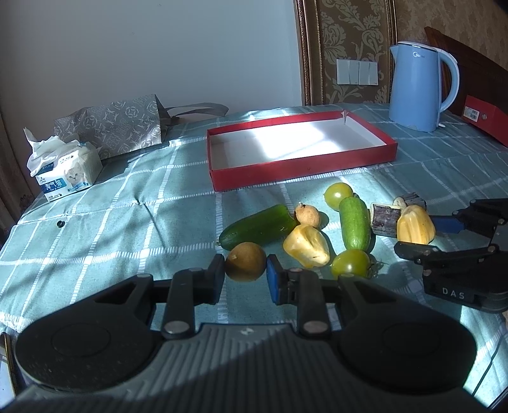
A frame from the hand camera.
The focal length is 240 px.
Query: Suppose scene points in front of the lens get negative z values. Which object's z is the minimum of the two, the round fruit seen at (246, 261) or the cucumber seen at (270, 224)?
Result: the cucumber
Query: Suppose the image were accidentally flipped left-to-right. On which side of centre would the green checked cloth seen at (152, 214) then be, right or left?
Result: right
